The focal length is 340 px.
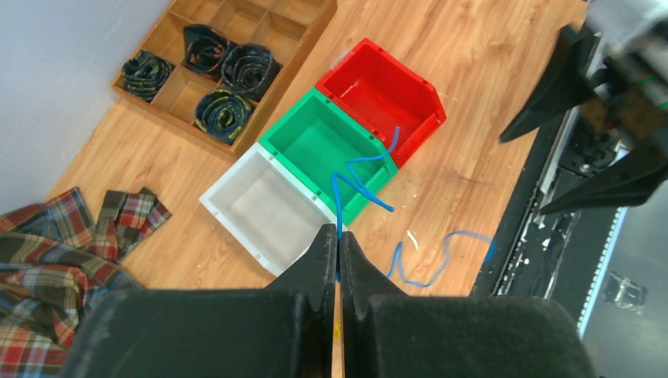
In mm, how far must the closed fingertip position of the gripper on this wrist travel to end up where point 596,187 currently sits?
241

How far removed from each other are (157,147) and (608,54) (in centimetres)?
62.9

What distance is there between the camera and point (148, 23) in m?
0.611

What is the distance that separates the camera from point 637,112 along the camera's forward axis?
24.2cm

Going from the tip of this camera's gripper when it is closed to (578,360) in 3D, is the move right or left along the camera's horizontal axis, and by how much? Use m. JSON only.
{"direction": "right", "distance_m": 0.023}

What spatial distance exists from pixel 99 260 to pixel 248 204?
24.6 cm

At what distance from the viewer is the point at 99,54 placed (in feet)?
1.825

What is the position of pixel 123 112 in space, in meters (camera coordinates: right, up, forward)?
(-0.397, 0.147, 0.617)

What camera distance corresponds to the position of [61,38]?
494mm

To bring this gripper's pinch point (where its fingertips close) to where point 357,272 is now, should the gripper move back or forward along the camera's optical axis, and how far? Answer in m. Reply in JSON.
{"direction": "back", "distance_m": 0.056}

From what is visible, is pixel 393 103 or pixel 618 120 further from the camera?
pixel 393 103

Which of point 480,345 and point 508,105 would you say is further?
point 508,105

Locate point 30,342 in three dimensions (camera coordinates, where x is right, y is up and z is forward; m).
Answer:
(-0.434, -0.209, 0.472)

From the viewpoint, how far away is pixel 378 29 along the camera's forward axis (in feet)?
2.076

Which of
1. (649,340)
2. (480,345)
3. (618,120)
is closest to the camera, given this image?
(480,345)

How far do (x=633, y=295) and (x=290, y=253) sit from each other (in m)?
0.519

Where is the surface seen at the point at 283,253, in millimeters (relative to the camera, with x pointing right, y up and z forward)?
(-89, -96, 540)

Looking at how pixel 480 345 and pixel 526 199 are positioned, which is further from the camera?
pixel 526 199

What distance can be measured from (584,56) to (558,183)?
0.333m

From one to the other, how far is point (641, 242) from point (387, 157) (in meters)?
0.414

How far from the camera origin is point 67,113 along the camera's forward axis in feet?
1.816

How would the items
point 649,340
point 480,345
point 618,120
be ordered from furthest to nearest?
point 649,340 > point 618,120 > point 480,345

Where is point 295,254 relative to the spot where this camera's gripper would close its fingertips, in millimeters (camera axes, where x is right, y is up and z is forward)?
(-71, -80, 390)

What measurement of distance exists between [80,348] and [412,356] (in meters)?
0.031

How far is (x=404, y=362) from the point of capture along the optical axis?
0.031 m

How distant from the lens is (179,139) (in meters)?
0.599

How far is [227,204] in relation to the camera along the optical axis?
0.549m
